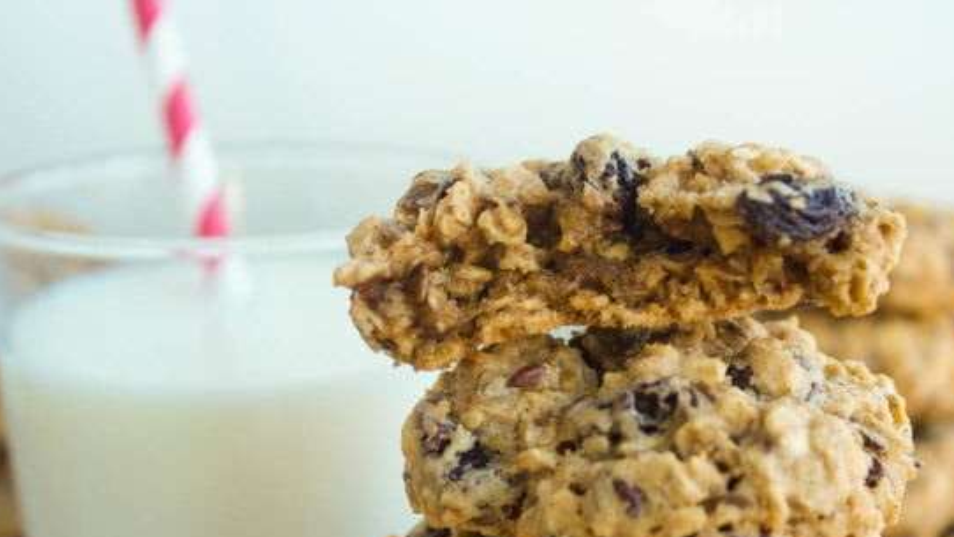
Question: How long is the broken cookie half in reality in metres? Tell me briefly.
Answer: About 0.065 m, I think.

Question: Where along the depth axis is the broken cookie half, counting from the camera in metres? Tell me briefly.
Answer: It's 0.262 m away.

